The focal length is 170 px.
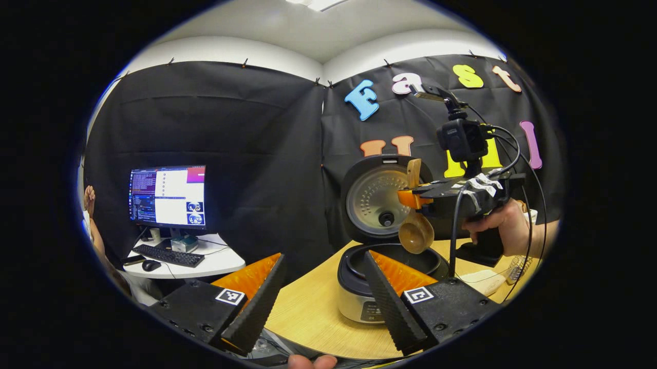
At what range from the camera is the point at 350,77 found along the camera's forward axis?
1019mm

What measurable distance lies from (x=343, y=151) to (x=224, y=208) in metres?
0.80

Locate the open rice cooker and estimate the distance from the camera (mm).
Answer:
(354, 295), 206 mm

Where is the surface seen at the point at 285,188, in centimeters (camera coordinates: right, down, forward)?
(-25.2, 2.4, 93.0)

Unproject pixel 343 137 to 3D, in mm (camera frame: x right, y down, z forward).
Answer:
(103, -357, 1040)

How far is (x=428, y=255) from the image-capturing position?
0.28m

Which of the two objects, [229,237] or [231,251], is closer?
[231,251]

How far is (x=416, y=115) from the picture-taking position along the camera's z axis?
2.433ft

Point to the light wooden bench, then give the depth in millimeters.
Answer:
(308, 308), 298 millimeters

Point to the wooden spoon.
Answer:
[415,215]

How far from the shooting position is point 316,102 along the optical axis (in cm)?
111.2

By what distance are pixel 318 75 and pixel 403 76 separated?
1.25m

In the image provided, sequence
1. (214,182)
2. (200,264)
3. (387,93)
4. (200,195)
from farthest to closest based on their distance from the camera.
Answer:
(387,93) > (214,182) > (200,195) > (200,264)

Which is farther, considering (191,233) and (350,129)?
(350,129)

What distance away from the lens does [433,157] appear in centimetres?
68.8

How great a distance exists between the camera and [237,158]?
2.489 ft

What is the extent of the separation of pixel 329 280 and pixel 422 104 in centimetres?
104.4

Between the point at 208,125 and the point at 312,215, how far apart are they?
0.87m

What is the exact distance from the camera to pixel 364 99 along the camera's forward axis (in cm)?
95.0

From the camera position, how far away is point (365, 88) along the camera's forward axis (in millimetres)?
936
